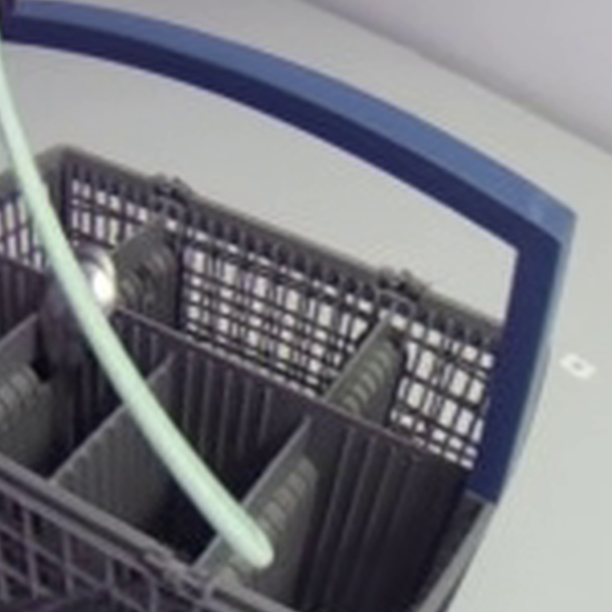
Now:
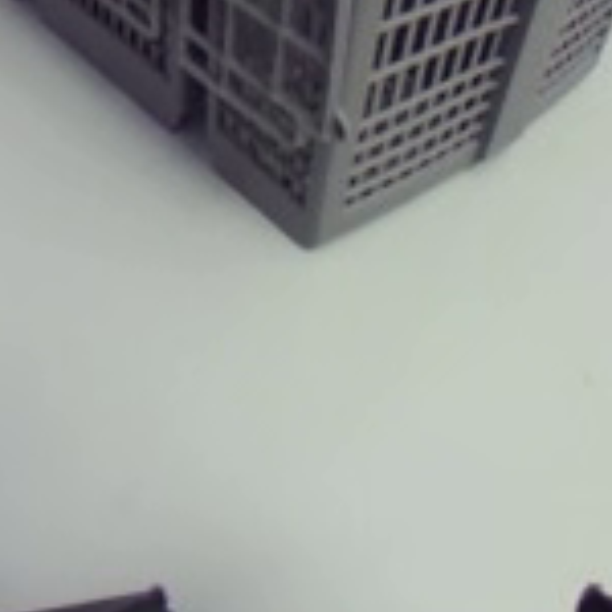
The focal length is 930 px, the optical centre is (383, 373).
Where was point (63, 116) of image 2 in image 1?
out of view
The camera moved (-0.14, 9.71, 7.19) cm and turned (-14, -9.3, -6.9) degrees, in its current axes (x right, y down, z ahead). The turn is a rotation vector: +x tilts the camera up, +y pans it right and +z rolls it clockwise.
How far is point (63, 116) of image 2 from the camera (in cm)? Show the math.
In image 1: out of view, so can't triangulate
Estimated depth ≈ 27.5 cm
